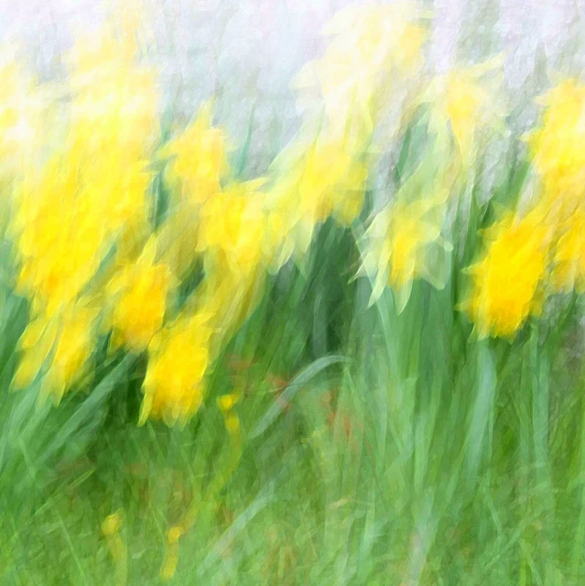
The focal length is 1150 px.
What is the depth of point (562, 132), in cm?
80.2
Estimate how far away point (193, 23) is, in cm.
86.9
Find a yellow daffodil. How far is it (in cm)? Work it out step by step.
Pixel: (509, 275)
Endpoints: (490, 334), (531, 211)
Span in pixels = sqrt((531 - 490)**2 + (334 - 211)**2) = 130 px
Actual span ~ 9.0 cm
Distance = focal length * actual span / span in pixels = 1150 * 9.0 / 130 = 79.6 cm
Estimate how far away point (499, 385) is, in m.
0.820
